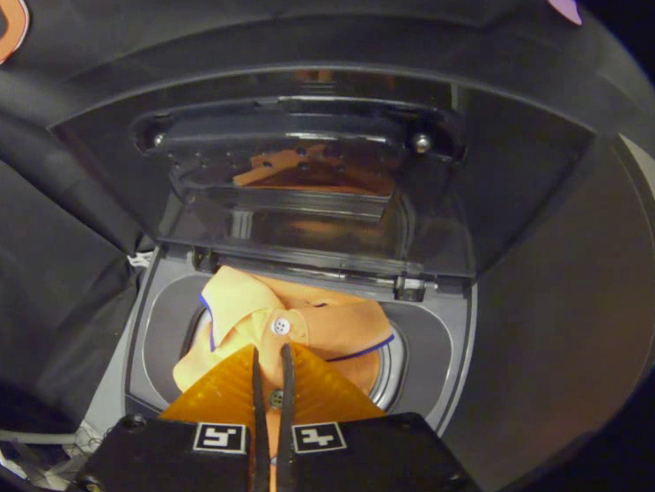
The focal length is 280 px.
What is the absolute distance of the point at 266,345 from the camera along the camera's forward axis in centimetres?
13.5

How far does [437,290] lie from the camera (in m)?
0.286

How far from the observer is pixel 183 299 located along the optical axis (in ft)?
1.075

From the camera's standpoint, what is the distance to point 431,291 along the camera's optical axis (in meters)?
0.286

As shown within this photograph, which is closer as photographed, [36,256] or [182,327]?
[182,327]

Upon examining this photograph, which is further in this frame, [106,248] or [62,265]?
[106,248]

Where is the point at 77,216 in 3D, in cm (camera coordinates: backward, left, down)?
(-64.1, 79.0, -10.0)

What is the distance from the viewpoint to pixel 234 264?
11.88 inches

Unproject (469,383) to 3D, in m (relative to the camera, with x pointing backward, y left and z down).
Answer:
(-0.254, -0.170, 0.177)

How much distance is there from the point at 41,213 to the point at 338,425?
92.5 centimetres

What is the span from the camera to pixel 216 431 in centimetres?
6.0

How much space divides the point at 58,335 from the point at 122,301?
0.377 meters

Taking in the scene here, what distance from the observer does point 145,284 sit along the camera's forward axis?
0.306m

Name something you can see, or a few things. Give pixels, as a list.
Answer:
- white button (281, 325)
- lid (312, 177)
- washer (440, 362)

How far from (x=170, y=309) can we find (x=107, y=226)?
0.737m

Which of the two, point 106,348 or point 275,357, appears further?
point 106,348

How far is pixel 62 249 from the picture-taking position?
0.605 m

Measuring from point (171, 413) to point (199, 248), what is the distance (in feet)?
0.848
